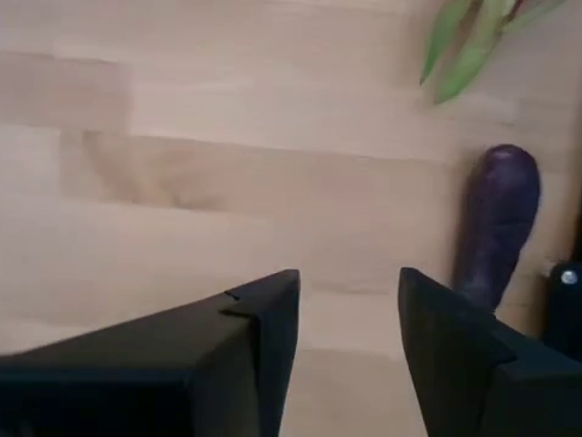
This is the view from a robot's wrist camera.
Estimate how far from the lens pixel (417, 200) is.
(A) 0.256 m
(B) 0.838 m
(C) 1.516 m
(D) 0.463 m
A

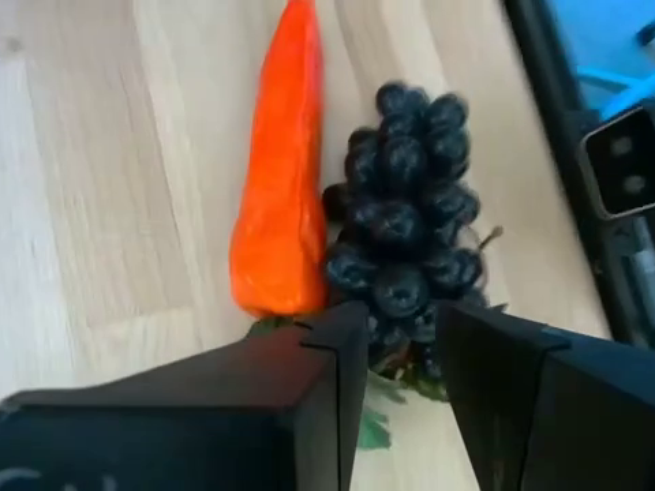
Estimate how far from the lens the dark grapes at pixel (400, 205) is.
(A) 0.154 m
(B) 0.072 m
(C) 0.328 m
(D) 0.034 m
A

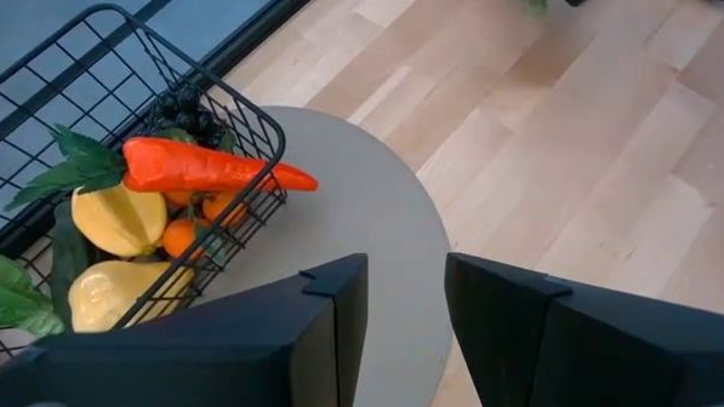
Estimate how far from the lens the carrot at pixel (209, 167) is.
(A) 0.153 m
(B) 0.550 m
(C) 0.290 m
C

